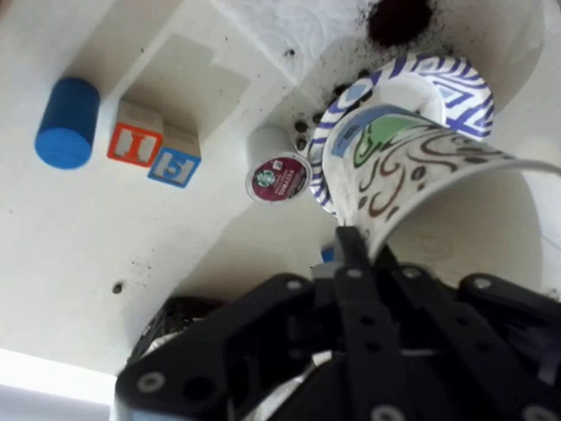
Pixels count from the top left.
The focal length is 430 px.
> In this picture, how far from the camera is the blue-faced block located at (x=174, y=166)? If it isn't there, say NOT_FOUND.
Around 29.4 cm
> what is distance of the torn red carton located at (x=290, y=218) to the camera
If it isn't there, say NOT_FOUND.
NOT_FOUND
